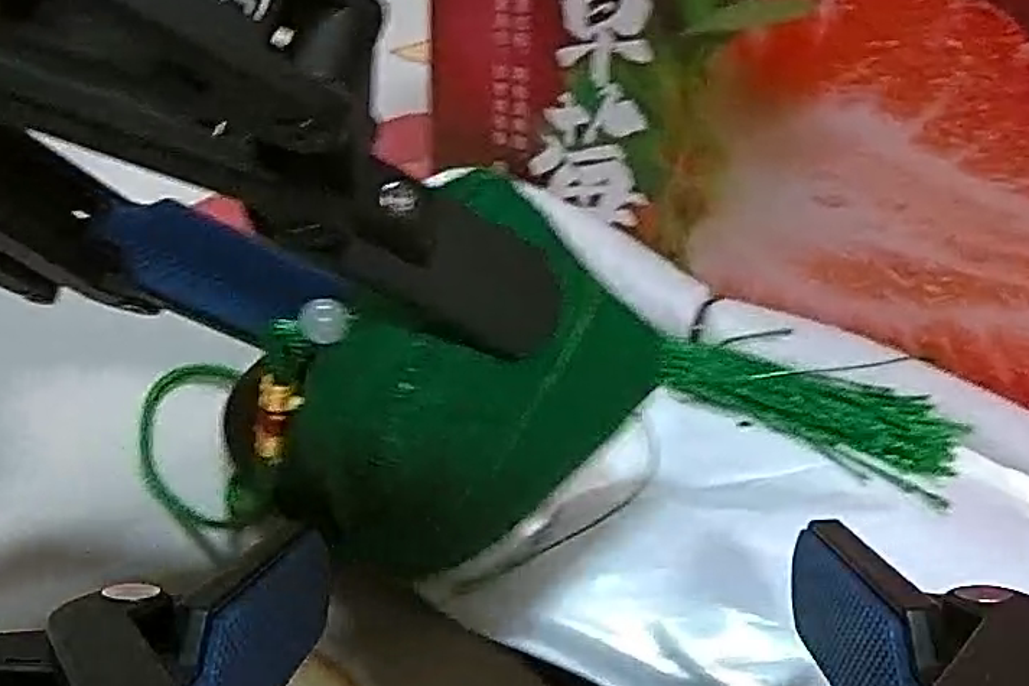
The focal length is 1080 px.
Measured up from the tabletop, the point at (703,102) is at 0.07 m.
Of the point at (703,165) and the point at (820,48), the point at (703,165) is lower.
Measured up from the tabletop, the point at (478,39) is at 0.08 m.
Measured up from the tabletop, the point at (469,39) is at 0.08 m.
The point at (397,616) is 0.00 m above the tabletop.
